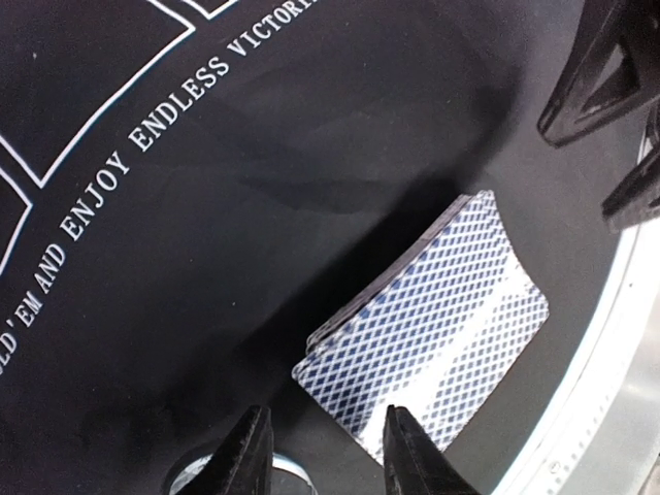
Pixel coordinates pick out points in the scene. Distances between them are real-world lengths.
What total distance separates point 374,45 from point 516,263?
0.10 m

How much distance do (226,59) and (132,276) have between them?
76 mm

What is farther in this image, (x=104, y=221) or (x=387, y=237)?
(x=387, y=237)

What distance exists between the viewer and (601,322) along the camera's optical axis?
18.9 centimetres

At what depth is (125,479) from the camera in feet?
0.31

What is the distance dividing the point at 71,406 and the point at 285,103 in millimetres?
126

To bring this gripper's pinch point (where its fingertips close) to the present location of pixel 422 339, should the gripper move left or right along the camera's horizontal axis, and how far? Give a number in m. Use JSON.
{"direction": "right", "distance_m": 0.029}

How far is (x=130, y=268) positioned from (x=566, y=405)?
254 millimetres

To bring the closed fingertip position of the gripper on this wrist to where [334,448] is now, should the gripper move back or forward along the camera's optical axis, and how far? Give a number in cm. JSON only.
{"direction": "forward", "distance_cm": 2.7}

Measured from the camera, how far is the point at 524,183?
15.2cm

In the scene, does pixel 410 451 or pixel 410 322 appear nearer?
pixel 410 451

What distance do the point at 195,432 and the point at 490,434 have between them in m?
0.14

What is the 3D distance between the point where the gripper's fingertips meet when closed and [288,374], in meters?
0.03

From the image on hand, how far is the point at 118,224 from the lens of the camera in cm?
9.3

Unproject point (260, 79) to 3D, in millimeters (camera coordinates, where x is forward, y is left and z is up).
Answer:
(107, 22, 54)

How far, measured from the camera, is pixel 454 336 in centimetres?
10.7

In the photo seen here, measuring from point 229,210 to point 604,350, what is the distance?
10.45 inches

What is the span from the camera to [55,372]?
86 millimetres

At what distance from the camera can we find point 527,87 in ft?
0.51

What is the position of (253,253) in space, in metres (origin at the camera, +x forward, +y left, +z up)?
(0.109, 0.023, -0.003)

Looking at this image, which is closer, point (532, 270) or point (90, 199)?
point (90, 199)

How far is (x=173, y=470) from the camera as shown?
100 millimetres

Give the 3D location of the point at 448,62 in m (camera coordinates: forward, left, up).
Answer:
(0.134, -0.053, 0.079)

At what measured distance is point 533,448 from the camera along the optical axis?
0.553 feet

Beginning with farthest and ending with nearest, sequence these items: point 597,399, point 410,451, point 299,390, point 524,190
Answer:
1. point 597,399
2. point 524,190
3. point 299,390
4. point 410,451

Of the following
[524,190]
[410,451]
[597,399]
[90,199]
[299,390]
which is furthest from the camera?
[597,399]

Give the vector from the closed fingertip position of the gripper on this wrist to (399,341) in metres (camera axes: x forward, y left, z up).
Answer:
(0.008, -0.021, 0.022)
